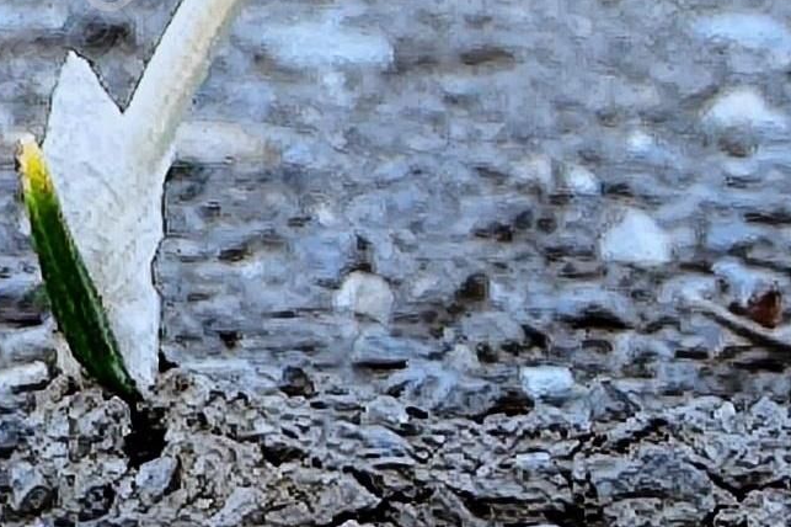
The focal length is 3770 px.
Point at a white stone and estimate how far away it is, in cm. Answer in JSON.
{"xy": [322, 46], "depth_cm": 46.0}
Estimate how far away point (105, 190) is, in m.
0.26
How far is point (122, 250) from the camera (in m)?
0.26
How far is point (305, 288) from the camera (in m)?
0.35
